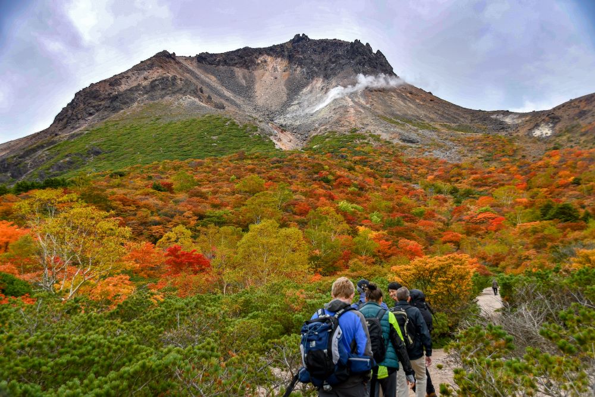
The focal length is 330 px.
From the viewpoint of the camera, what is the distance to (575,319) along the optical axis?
4.16 m

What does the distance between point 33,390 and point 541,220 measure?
109 feet

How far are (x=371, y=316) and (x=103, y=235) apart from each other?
10946 mm

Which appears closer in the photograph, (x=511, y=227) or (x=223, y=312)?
(x=223, y=312)

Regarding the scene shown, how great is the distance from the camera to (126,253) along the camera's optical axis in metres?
12.4

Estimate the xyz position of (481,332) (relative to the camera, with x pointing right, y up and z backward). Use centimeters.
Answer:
(254, -185, -449)

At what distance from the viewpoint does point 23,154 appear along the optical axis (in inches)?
2950

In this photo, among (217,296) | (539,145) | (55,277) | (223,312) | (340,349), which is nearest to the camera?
(340,349)

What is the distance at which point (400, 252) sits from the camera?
72.1ft

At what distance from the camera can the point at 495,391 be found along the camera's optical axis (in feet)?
10.7

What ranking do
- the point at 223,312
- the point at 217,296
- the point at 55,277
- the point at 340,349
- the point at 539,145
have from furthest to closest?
the point at 539,145
the point at 55,277
the point at 217,296
the point at 223,312
the point at 340,349

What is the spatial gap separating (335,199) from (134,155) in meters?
43.8

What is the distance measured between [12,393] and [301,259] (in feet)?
45.1

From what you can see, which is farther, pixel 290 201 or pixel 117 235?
pixel 290 201

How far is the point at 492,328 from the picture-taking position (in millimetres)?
4395

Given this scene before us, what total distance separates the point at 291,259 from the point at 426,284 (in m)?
6.38

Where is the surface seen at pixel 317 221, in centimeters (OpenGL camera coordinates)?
(152, -173, -2486)

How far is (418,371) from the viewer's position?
4734 millimetres

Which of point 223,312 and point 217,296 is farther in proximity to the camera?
point 217,296

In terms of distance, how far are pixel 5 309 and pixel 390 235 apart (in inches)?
959

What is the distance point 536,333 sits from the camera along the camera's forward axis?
5461mm

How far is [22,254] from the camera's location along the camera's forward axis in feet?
49.8

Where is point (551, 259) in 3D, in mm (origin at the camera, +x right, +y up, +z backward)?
(13744, -3287, -17625)
